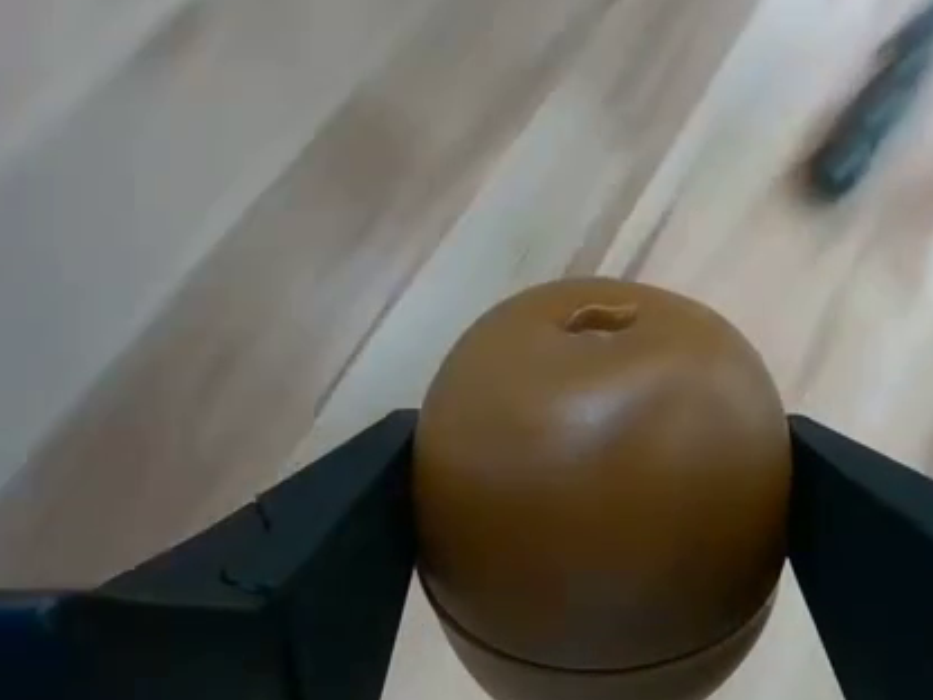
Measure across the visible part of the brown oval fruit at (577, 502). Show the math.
Real size ≈ 4.6 cm
Endpoints: (413, 502), (788, 502)
Size in pixels = 788 - 413 = 375 px
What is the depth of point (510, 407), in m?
0.083
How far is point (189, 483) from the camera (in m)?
0.163
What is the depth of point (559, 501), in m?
0.079
